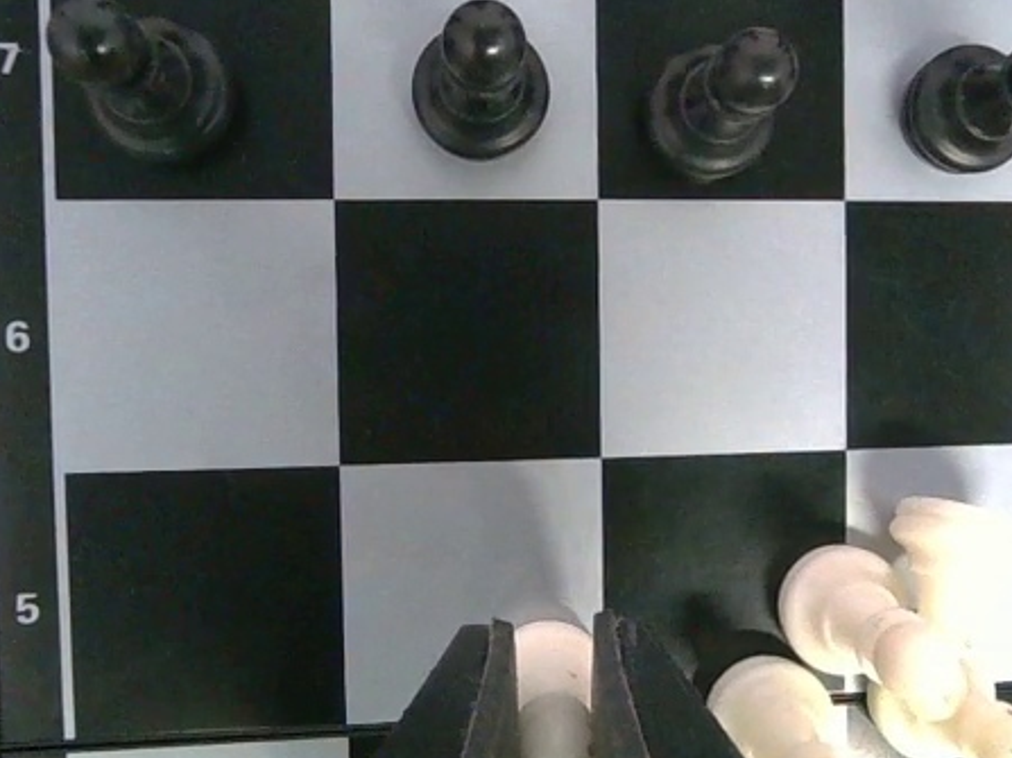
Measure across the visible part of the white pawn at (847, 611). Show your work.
Real size ≈ 2.3 cm
Endpoints: (785, 583), (964, 665)
Apparent size = √((964 − 785)² + (665 − 583)²) = 197 px
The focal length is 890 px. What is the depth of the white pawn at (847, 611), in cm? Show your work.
Distance from the camera = focal length × real size ÷ apparent size = 890 × 2.3 ÷ 197 = 10.4 cm
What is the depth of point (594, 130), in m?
0.108
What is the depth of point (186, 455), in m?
0.104
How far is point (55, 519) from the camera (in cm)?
10.3
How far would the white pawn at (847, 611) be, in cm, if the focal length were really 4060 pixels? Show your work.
Distance from the camera = focal length × real size ÷ apparent size = 4060 × 2.3 ÷ 197 = 47.4 cm
